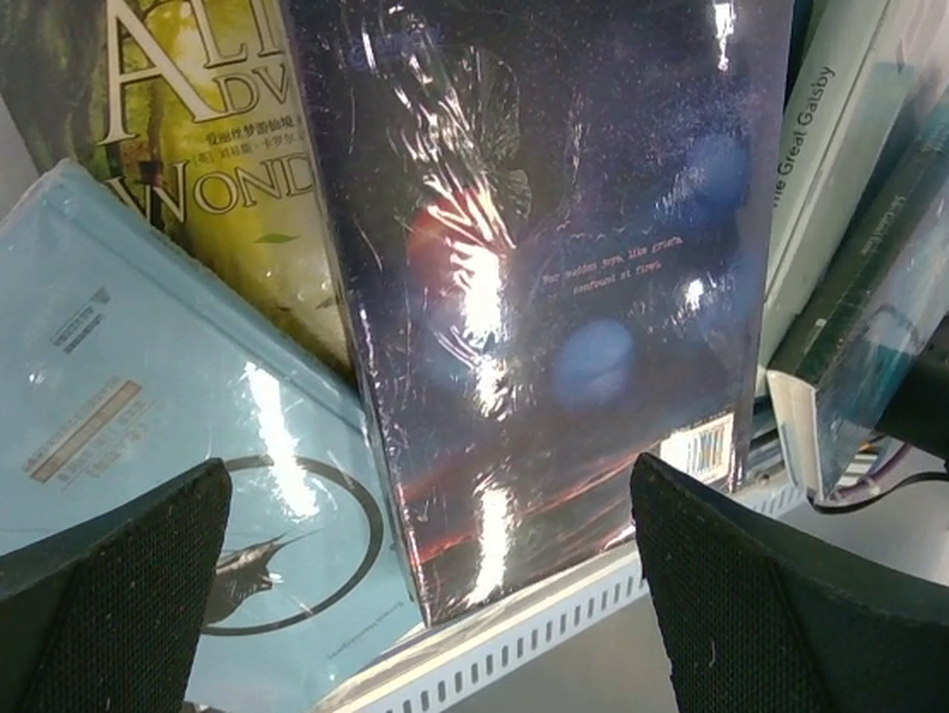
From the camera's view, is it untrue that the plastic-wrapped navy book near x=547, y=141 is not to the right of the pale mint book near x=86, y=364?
yes
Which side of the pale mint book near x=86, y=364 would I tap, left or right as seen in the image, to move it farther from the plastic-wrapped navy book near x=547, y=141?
right
